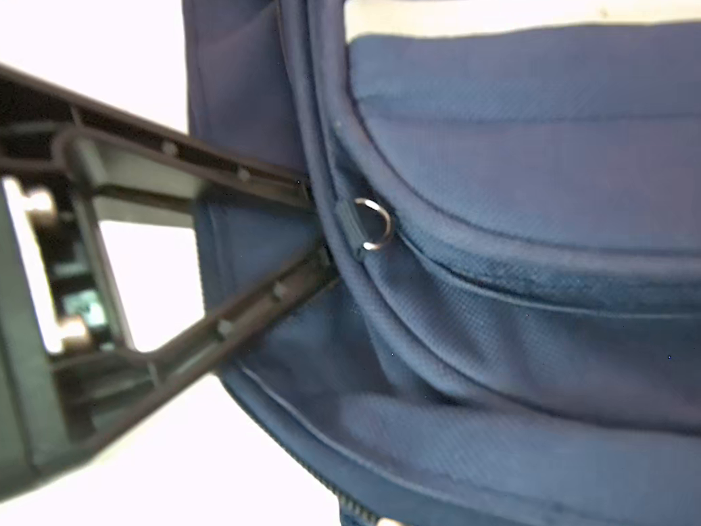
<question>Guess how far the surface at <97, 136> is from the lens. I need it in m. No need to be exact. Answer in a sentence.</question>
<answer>Measured from the camera, the surface at <97, 136> is 0.09 m away.</answer>
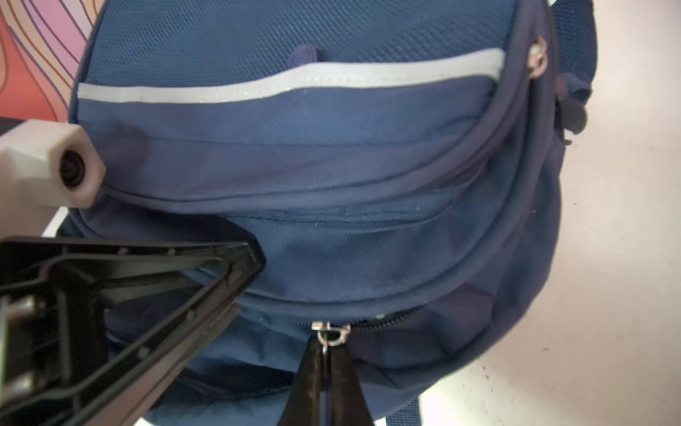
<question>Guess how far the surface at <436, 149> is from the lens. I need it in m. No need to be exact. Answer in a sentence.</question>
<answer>Measured from the camera, the surface at <436, 149> is 0.07 m away.</answer>
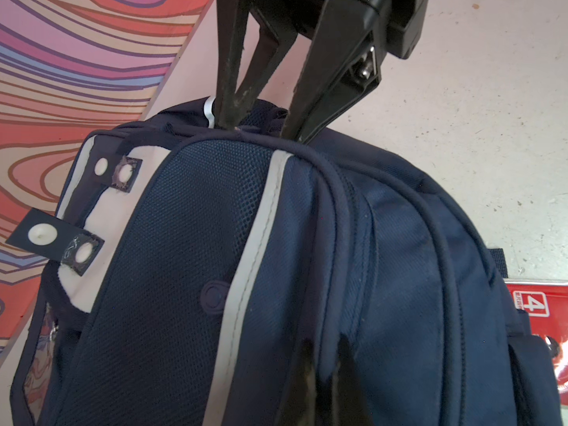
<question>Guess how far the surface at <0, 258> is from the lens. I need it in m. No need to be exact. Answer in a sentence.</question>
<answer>Measured from the camera, the surface at <0, 258> is 0.39 m away.</answer>
